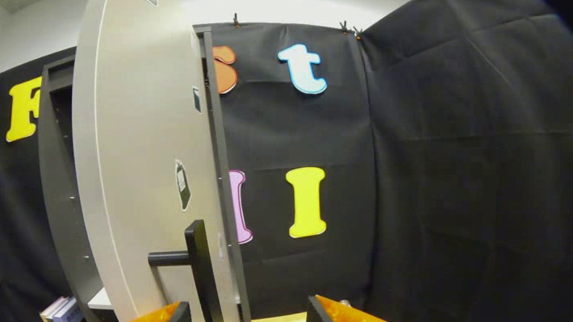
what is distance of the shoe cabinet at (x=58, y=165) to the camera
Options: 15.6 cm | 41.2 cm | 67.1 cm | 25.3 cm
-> 41.2 cm
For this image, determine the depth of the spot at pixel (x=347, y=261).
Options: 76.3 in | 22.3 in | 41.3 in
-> 41.3 in
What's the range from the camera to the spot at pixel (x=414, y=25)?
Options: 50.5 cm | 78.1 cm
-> 78.1 cm
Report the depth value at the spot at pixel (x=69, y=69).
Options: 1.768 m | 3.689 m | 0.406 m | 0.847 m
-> 0.406 m
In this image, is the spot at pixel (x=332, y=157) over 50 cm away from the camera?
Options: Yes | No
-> Yes
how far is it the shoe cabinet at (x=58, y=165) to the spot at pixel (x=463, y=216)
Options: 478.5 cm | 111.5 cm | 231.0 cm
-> 111.5 cm
